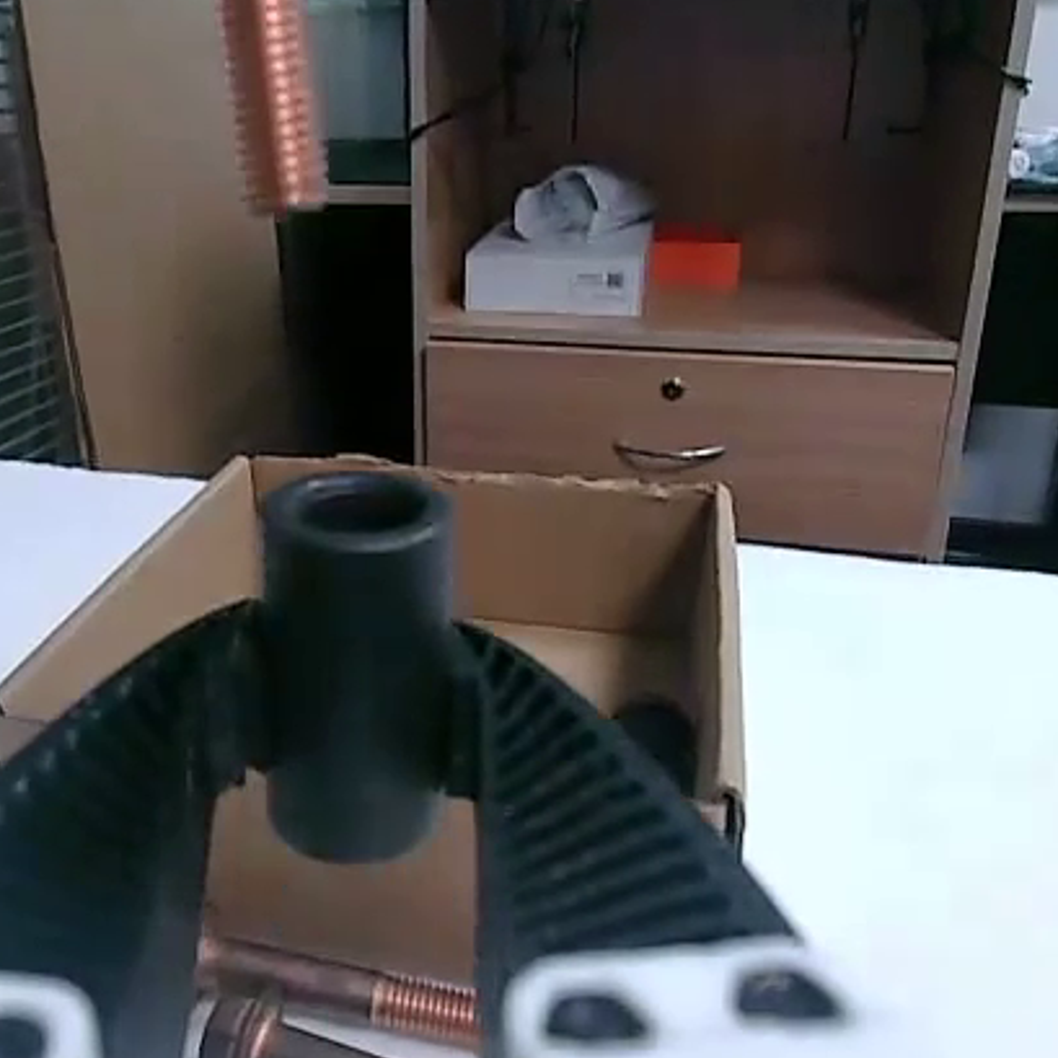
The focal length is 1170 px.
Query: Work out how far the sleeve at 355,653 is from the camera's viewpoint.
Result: 4.5 in
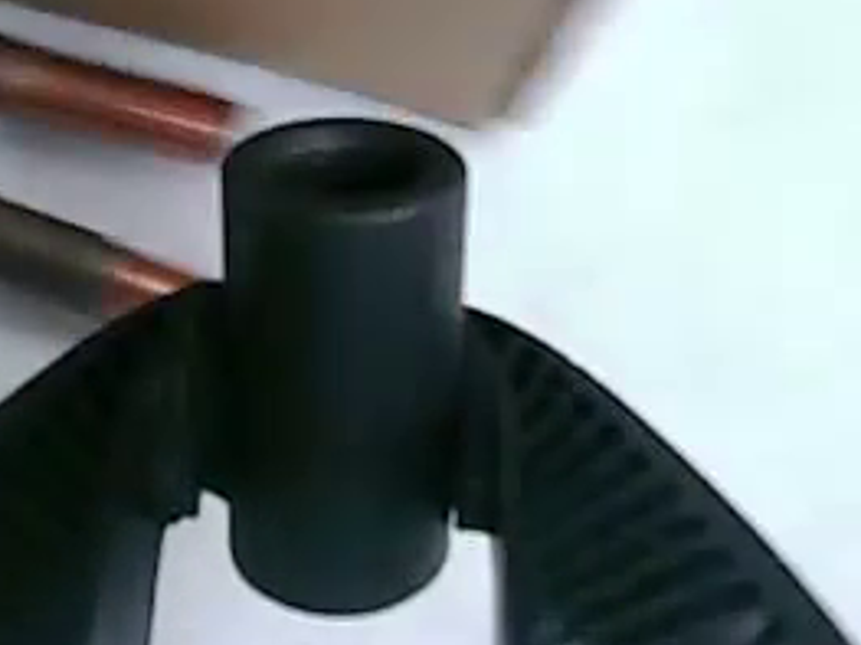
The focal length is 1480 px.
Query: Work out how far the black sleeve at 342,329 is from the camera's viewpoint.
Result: 4.4 in
